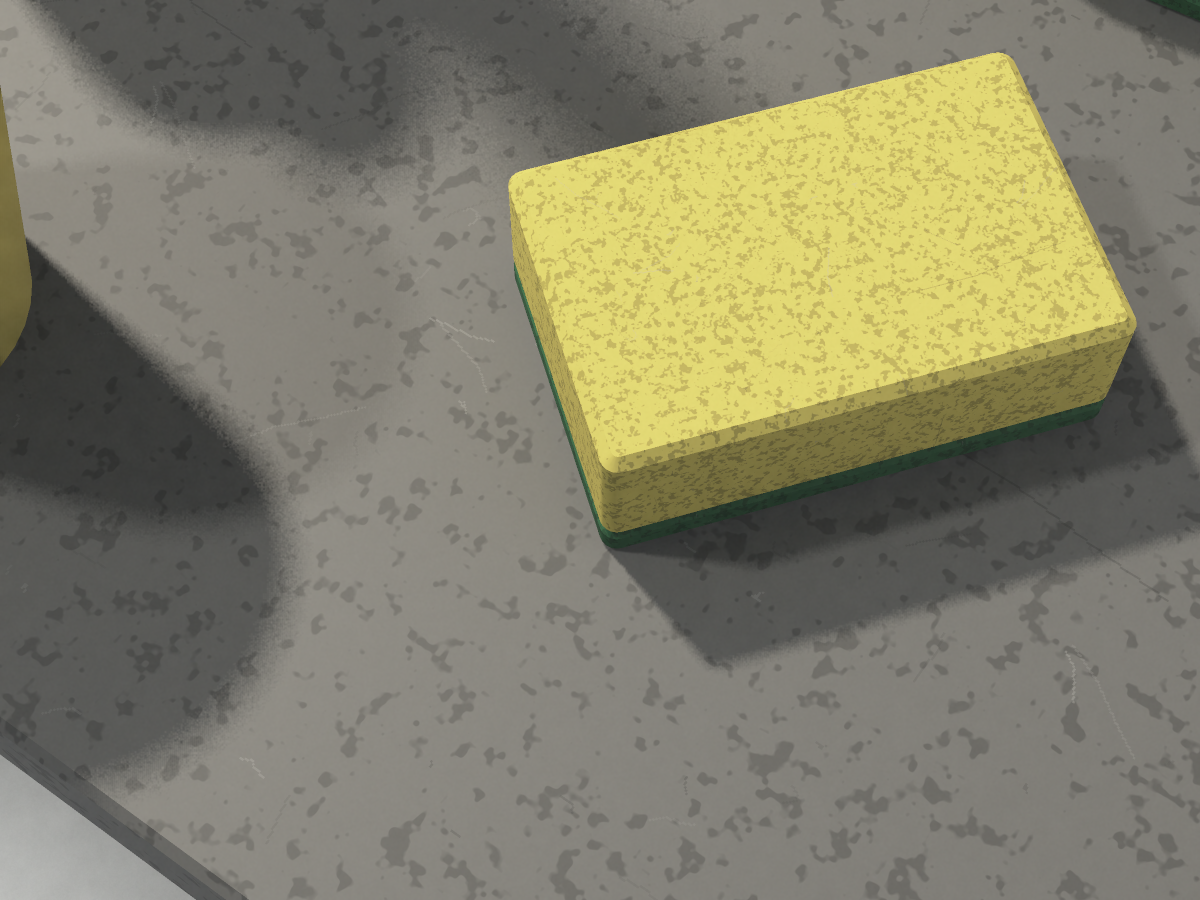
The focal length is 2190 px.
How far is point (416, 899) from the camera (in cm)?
36.7
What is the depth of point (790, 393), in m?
0.372
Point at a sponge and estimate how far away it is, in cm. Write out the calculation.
Location: (814, 297)
Endpoints: (544, 366), (1087, 217)
Apparent size = √((1087 - 544)² + (366 - 217)²) = 563 px
Physical size ≈ 10.0 cm
Depth = focal length × physical size / apparent size = 2190 × 10.0 / 563 = 38.9 cm
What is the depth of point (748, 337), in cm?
37.7
